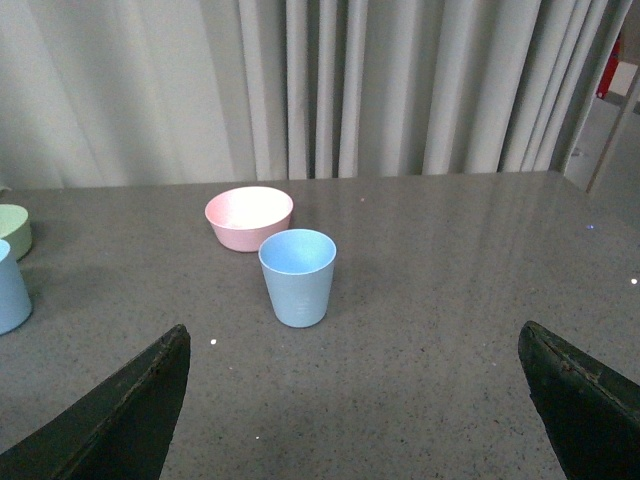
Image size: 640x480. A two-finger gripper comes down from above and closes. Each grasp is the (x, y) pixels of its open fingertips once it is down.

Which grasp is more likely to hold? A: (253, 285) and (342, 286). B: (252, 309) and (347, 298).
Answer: A

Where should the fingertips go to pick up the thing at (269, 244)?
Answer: [[255, 274], [341, 269]]

